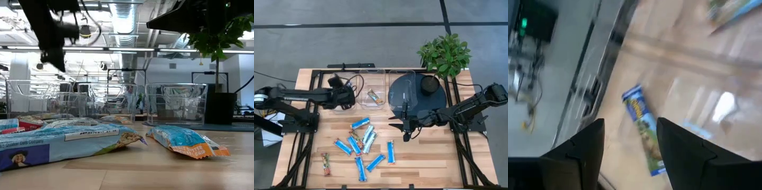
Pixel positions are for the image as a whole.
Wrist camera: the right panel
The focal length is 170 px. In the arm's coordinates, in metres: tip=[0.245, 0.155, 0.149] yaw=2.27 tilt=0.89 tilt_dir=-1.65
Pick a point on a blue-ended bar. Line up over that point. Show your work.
Blue-ended bar: at (644, 128)
Going straight down, the gripper lands at: (701, 131)
Gap right in the image: about -0.076 m
Gap up in the image: about 0.005 m
Image right, in the arm's axes = (cos(yaw), sin(yaw)) = (cos(2.27), sin(2.27)) = (-0.644, 0.765)
Image up, in the arm's axes = (-sin(yaw), cos(yaw)) = (-0.765, -0.644)
Move = gap right * image right + gap up * image up = -0.076 * (-0.644, 0.765) + 0.005 * (-0.765, -0.644) = (0.045, -0.061) m
Target = tip + move = (0.245, 0.155) + (0.045, -0.061) = (0.290, 0.094) m
Length of the move = sqrt(0.045^2 + (-0.061)^2) = 0.076 m
Lined up to begin with (within 0.02 m)? 0.076 >= 0.02, so no
